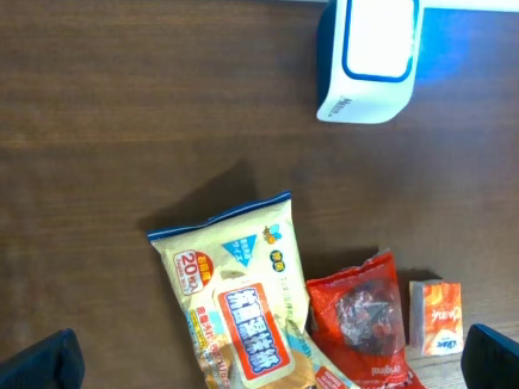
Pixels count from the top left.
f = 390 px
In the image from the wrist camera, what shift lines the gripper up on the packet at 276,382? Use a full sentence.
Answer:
The horizontal and vertical correction to target the packet at 276,382 is 0.1 centimetres right and 21.2 centimetres down.
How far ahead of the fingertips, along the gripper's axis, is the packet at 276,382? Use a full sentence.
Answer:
The gripper's remaining advance to be level with the packet at 276,382 is 16.8 centimetres.
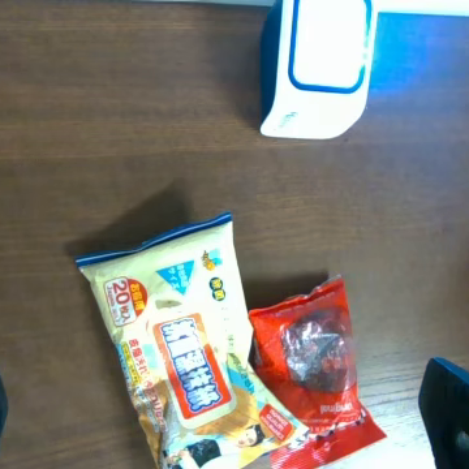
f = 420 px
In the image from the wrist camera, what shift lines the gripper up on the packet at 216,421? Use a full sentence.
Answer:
The horizontal and vertical correction to target the packet at 216,421 is 0.1 centimetres right and 21.2 centimetres down.
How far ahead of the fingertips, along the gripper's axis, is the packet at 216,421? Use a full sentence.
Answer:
The gripper's remaining advance to be level with the packet at 216,421 is 16.9 centimetres.
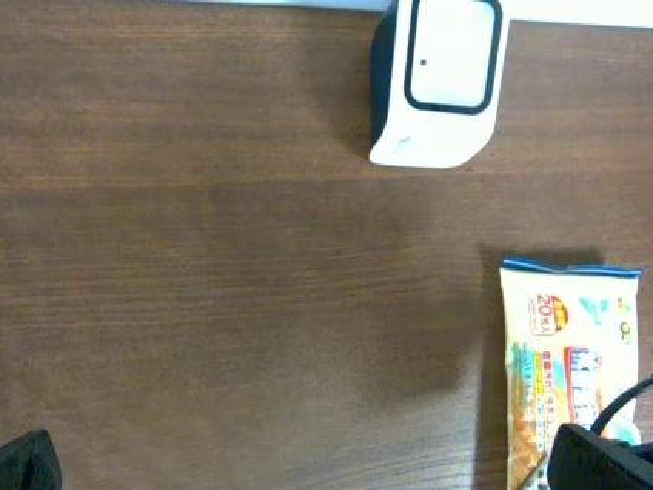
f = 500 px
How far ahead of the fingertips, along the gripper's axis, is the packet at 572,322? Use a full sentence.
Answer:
The gripper's remaining advance to be level with the packet at 572,322 is 30.7 centimetres.
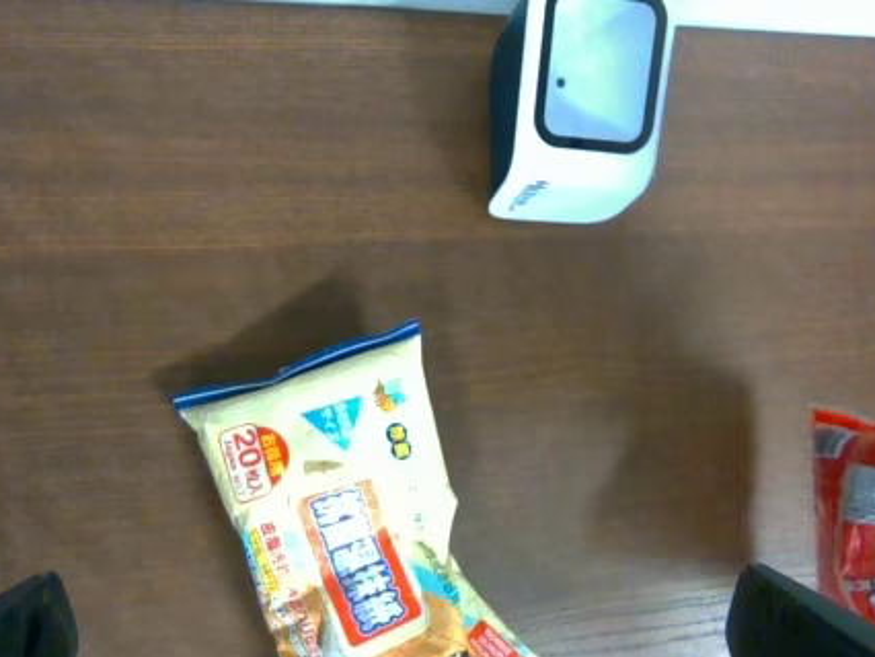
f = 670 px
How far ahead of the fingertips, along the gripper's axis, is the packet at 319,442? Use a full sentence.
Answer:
The gripper's remaining advance to be level with the packet at 319,442 is 23.2 centimetres.
